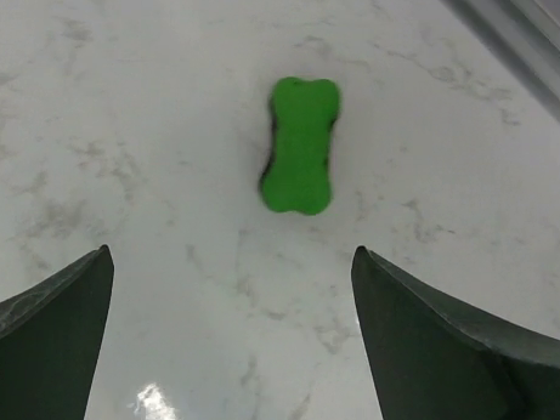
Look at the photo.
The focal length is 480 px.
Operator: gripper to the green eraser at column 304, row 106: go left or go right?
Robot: right
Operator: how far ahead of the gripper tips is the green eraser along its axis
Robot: 11.7 cm
